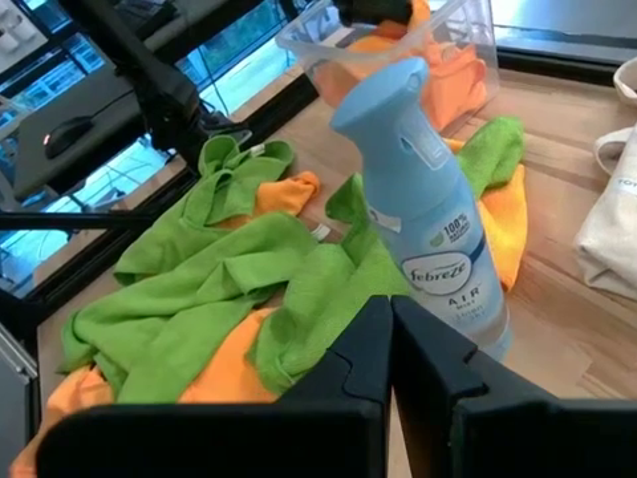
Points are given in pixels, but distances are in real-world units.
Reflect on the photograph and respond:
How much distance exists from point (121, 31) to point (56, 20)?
281.4 cm

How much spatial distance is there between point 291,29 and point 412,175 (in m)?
0.47

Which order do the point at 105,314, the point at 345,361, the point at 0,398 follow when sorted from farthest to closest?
the point at 0,398 > the point at 105,314 > the point at 345,361

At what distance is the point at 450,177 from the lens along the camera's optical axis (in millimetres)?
204

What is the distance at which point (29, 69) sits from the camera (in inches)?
112.74

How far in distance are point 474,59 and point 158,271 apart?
47.4 centimetres

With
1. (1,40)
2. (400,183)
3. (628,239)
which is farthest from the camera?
(1,40)

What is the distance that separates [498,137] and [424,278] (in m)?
0.21

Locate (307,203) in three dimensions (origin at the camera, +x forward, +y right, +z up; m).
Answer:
(0.566, -0.013, 0.046)

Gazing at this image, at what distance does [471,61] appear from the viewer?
484 millimetres

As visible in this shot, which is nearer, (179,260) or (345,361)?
(345,361)

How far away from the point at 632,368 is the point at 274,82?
776 mm

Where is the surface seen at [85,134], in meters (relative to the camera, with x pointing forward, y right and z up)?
(1.005, -0.520, 0.234)

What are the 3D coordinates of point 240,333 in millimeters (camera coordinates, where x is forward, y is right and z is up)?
(447, -78, -97)

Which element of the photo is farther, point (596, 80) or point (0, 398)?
point (0, 398)

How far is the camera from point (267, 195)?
0.56 metres

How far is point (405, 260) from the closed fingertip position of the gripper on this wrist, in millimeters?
136

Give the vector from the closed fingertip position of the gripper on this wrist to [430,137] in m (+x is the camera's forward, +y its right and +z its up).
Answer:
(0.083, 0.031, 0.065)

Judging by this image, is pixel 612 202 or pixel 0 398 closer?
pixel 612 202

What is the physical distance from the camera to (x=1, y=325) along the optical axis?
62.4 centimetres

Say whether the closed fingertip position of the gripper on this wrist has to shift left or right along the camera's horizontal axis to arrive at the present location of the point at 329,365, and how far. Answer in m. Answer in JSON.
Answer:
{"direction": "left", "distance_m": 0.018}

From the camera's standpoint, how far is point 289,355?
36.7 cm

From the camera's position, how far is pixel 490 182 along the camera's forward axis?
380 millimetres

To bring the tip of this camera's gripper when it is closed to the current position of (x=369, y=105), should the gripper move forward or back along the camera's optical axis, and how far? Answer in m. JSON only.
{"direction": "forward", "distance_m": 0.070}

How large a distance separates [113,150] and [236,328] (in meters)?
0.72

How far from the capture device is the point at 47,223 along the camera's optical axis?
63.4 cm

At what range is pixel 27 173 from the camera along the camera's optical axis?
3.323 feet
